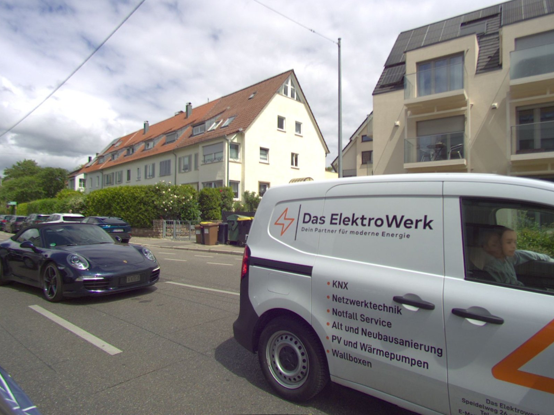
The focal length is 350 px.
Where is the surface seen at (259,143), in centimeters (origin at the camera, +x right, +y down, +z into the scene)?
(-146, -509, 2792)

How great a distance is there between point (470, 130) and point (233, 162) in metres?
16.7

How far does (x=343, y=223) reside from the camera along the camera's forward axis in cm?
259

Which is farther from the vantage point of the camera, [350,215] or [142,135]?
[142,135]

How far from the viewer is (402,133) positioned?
16.5 metres

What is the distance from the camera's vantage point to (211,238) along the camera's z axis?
54.2 feet

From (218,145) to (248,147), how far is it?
2.31 m

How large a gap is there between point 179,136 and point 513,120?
29373 mm

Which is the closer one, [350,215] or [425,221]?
[425,221]

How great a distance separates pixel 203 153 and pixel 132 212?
26.9 ft

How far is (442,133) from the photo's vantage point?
1416 centimetres

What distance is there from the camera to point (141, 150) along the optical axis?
136 feet

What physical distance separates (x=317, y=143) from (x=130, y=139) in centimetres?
3170

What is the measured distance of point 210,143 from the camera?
27426mm

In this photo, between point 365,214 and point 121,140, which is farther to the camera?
point 121,140

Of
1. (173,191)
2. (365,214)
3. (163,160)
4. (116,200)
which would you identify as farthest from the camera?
(163,160)

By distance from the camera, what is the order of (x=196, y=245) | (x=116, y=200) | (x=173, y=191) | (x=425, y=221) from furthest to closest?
1. (x=116, y=200)
2. (x=173, y=191)
3. (x=196, y=245)
4. (x=425, y=221)

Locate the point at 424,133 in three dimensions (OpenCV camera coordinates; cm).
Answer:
(686, -335, 1607)

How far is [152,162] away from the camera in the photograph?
3745cm

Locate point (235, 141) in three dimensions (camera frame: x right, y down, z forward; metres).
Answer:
(-3.23, -4.98, 26.75)

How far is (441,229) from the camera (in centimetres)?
217

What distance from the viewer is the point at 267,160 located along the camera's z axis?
2877cm

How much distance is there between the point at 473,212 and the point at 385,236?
21.7 inches
